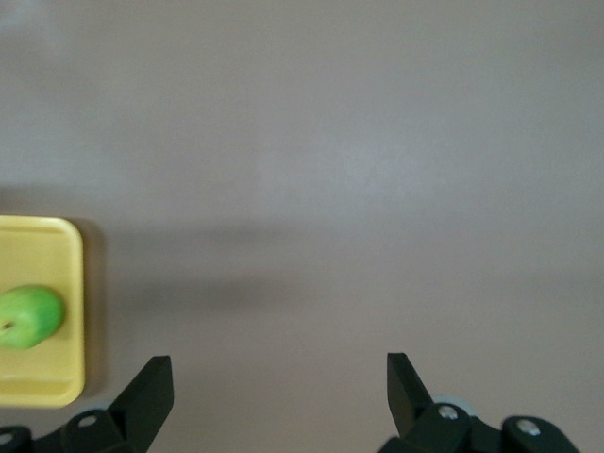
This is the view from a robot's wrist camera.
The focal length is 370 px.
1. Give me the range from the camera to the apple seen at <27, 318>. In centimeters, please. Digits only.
45.7
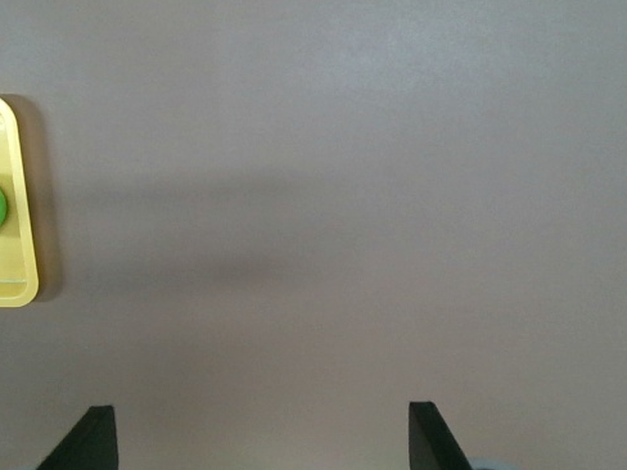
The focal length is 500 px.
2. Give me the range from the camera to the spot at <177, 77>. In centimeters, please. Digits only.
57.0
